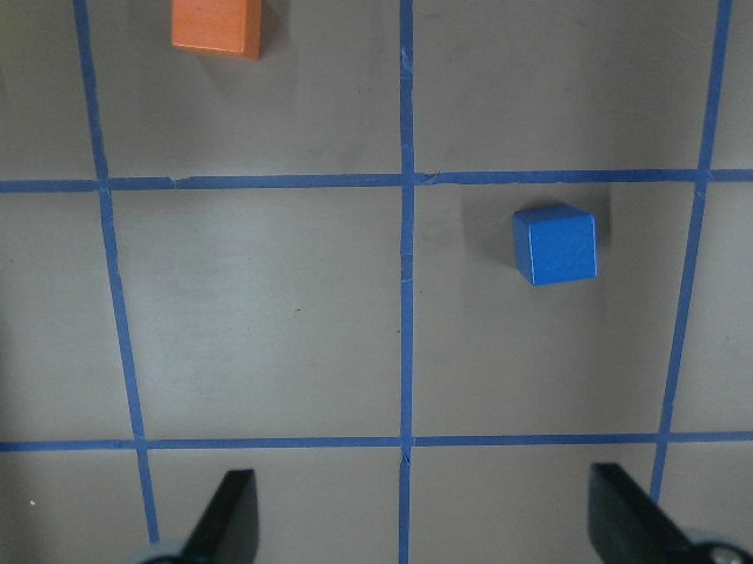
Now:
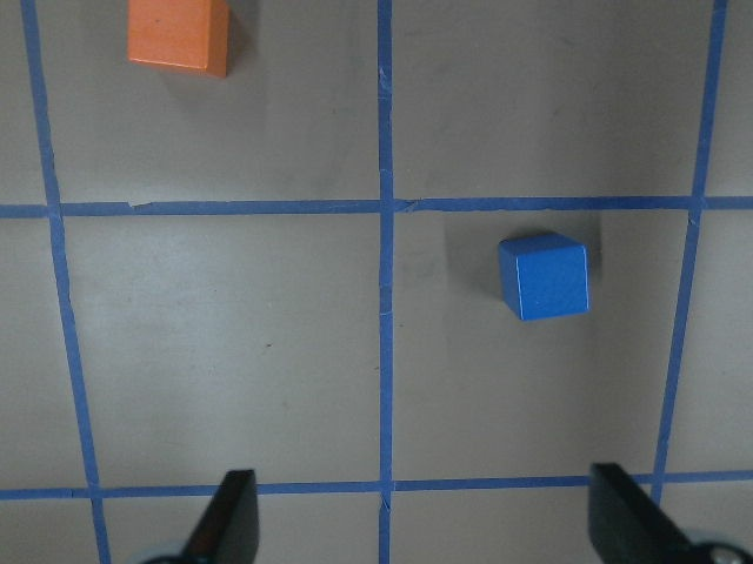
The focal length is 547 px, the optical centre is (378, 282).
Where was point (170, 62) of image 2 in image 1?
[210, 47]
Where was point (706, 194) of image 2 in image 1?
[712, 167]
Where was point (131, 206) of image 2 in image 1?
[172, 180]
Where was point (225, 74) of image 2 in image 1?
[258, 57]
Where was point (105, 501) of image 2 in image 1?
[149, 452]
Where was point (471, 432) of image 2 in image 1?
[486, 392]
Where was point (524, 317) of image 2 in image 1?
[535, 283]
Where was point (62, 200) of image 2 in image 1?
[110, 175]
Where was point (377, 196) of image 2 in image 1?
[398, 170]
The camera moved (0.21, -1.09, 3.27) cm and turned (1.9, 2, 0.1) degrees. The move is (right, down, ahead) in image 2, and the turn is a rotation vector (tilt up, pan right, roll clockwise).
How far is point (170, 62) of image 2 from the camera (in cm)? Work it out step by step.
Match in image 1: (210, 47)
Lens distortion: small
Without the rotation = (210, 47) rotated by (-1.9, -2, -0.1) degrees = (191, 66)
Parallax in x = 191 − 170 = 21 px
Pixels from centre = 191 − 378 = -187 px
Depth = (focal length × move right − pixels from centre × move ahead) / parallax = (547 × 0.21 − (-187) × 3.27) / 21 = (114.87 − (-611.49)) / 21 = 726.36 / 21 = 34.6 cm
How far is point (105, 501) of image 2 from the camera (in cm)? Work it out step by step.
Match in image 1: (149, 452)
Lens distortion: small
Without the rotation = (149, 452) rotated by (-1.9, -2, -0.1) degrees = (124, 475)
Parallax in y = 475 − 501 = -26 px
Pixels from centre = 475 − 282 = 193 px
Depth = (focal length × move down − pixels from centre × move ahead) / parallax = (547 × (-1.09) − 193 × 3.27) / (-26) = (-596.23 − 631.11) / (-26) = -1227.34 / (-26) = 47.2 cm
